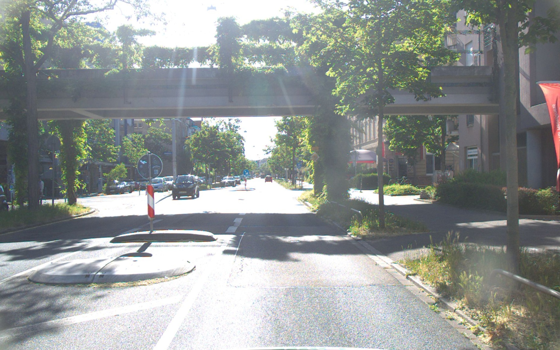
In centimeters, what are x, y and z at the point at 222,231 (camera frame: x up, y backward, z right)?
(-156, -1302, -173)

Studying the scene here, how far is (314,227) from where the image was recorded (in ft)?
46.0

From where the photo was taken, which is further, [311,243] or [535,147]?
[535,147]

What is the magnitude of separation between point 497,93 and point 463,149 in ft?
30.6

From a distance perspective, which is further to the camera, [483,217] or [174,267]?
[483,217]

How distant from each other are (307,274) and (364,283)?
0.96 meters

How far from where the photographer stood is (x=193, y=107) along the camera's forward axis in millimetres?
22426

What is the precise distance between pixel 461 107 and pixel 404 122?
8.96 metres

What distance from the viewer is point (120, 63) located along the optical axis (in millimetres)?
21503

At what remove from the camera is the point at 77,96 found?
22104 millimetres

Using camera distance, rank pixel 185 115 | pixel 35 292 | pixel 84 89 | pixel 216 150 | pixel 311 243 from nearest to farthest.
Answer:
1. pixel 35 292
2. pixel 311 243
3. pixel 84 89
4. pixel 185 115
5. pixel 216 150

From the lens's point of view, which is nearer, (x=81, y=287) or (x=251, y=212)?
(x=81, y=287)

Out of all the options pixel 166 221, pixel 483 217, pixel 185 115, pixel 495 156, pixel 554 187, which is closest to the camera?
pixel 554 187

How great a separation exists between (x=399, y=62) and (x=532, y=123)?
10682mm

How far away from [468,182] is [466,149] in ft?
39.5

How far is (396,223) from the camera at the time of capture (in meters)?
11.7

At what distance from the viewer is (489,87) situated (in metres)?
22.8

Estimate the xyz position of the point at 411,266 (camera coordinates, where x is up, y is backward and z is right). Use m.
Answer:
(-1.39, -7.28, 1.97)

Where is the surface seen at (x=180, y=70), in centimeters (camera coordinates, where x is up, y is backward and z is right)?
(450, -2187, -483)

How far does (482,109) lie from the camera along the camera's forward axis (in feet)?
86.9

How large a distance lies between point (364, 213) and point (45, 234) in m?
9.72

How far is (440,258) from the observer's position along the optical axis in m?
7.21

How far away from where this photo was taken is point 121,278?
21.5 feet
